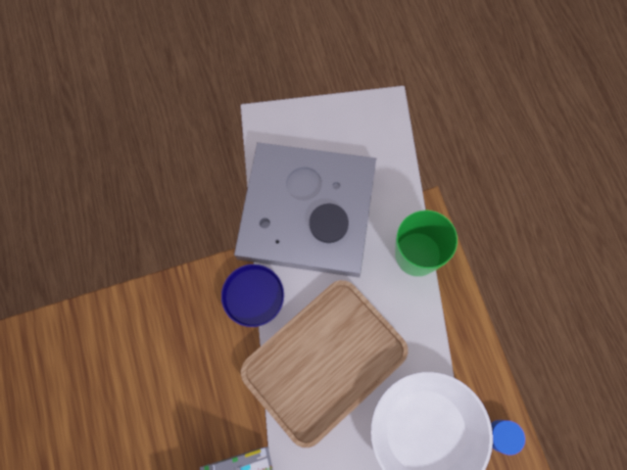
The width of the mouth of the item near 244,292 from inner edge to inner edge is 3in.
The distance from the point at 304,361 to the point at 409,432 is 5in.
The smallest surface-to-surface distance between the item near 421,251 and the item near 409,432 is 4in.
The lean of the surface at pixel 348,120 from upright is 90 deg.
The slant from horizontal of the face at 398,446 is 0 deg.
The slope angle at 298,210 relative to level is 0 deg.
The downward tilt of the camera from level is 74 deg.
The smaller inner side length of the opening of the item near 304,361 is 4in.
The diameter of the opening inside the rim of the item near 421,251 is 2in.
